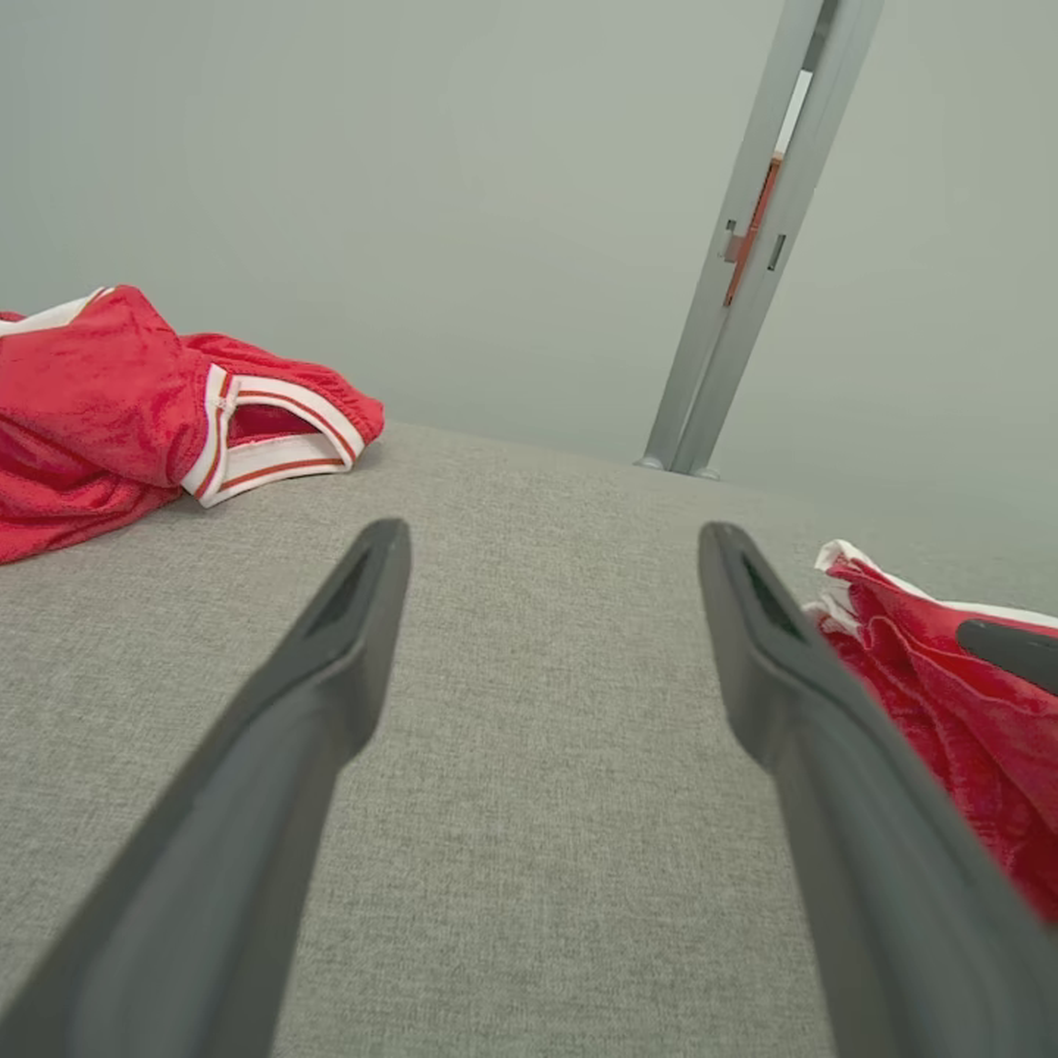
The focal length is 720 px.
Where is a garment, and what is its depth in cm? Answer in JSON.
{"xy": [44, 420], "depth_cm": 28.0}
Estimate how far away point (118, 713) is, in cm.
23.4
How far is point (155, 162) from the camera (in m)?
0.657
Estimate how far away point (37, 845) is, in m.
0.195
